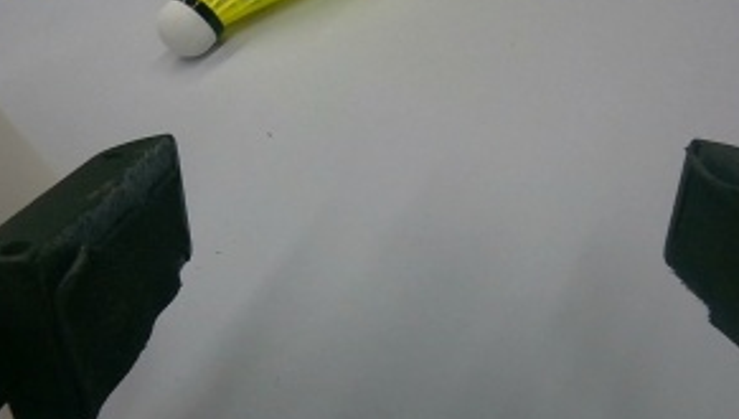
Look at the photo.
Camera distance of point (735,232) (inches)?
3.0 inches

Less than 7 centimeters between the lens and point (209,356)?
no

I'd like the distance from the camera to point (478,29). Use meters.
0.232 meters

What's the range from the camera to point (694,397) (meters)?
0.124 meters

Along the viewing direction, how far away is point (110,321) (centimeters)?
7.7 centimeters

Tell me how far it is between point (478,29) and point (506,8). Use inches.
0.7 inches

